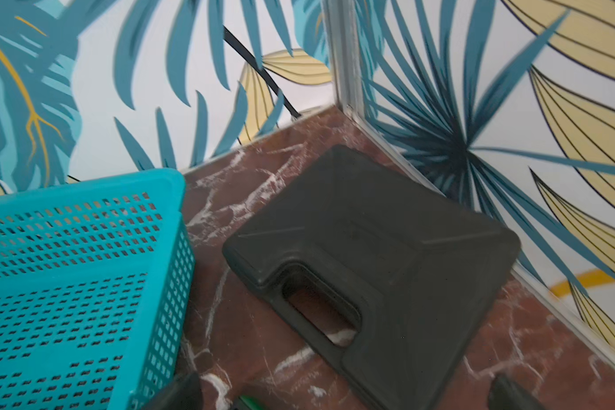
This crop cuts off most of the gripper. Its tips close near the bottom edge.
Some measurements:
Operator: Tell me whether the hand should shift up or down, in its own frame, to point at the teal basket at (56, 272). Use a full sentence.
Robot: In gripper coordinates, pointing straight at the teal basket at (56, 272) requires the gripper to move down.
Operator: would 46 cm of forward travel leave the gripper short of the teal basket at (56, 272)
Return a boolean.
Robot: False
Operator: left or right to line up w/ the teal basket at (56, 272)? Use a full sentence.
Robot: From the hand's current position, the teal basket at (56, 272) is to the left.
